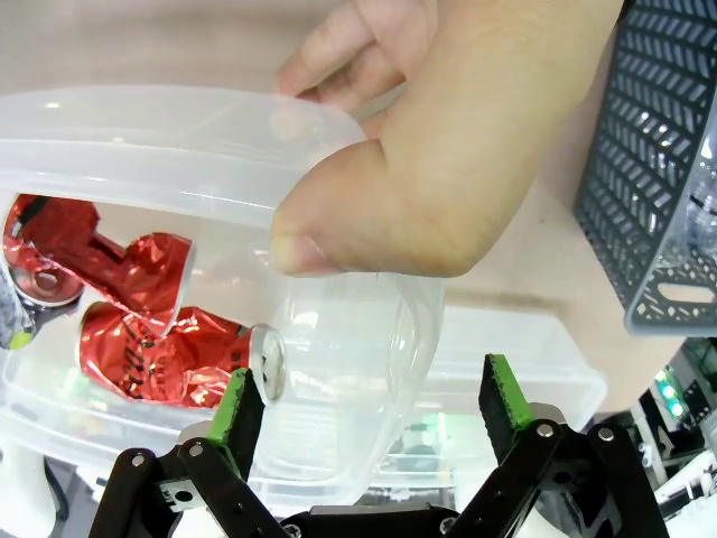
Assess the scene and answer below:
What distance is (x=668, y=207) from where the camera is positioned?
18.3 cm

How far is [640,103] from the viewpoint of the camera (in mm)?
202

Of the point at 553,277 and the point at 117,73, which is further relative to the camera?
the point at 553,277

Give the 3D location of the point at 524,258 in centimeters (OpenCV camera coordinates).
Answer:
(14.9, -1.7, 34.5)

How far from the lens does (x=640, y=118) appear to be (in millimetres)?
205

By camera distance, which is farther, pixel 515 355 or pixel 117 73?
pixel 515 355

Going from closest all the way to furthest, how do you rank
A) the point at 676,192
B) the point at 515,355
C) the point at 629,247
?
1. the point at 676,192
2. the point at 629,247
3. the point at 515,355

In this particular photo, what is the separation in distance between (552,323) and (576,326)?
4.3 centimetres

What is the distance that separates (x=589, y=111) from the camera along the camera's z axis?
0.847 feet

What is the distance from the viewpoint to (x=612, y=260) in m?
0.25

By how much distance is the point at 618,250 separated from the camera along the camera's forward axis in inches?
9.42

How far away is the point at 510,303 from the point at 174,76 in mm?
354

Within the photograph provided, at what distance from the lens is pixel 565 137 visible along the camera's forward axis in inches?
10.81

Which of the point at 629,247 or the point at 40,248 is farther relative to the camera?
the point at 629,247

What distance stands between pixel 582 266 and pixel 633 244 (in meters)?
0.13

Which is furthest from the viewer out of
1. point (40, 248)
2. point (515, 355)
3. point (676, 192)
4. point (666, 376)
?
point (666, 376)

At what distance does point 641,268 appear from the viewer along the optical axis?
210 mm

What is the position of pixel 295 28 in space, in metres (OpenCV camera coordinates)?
(-0.043, -0.166, 0.235)

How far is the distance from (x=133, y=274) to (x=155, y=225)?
0.20 metres

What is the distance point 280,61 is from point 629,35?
0.24m

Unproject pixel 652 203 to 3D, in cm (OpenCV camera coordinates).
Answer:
(17.9, -4.5, 19.9)

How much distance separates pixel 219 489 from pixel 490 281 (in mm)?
323

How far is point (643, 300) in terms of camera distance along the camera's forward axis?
9.95 inches
